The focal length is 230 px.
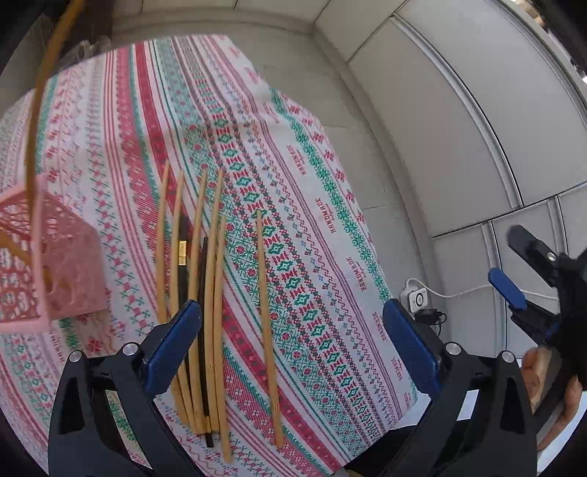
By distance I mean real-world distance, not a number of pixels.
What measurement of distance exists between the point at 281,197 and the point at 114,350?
0.698 ft

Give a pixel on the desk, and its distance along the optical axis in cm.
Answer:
(330,228), 23.7 cm

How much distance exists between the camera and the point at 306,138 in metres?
0.256

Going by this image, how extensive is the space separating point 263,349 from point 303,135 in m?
0.236

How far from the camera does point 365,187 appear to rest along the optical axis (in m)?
0.653

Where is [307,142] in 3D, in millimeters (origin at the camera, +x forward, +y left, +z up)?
(255, -17, 118)

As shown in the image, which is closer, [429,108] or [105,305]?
[105,305]

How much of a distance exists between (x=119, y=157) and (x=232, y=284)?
0.538 ft

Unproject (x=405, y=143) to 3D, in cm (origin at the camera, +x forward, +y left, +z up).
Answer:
(60.9, -35.8, 30.7)

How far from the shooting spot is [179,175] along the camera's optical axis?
182 millimetres

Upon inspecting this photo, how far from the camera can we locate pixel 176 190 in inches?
7.05

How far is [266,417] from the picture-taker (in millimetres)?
161

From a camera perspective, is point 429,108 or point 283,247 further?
point 429,108

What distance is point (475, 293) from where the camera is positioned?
48.1cm

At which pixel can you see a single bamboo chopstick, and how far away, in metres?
(267, 326), 0.181 metres

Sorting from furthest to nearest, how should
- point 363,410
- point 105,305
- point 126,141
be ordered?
point 363,410, point 126,141, point 105,305

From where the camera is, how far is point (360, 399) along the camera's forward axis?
0.202 meters

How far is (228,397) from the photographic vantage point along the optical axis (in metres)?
0.154

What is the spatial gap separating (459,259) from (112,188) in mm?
751
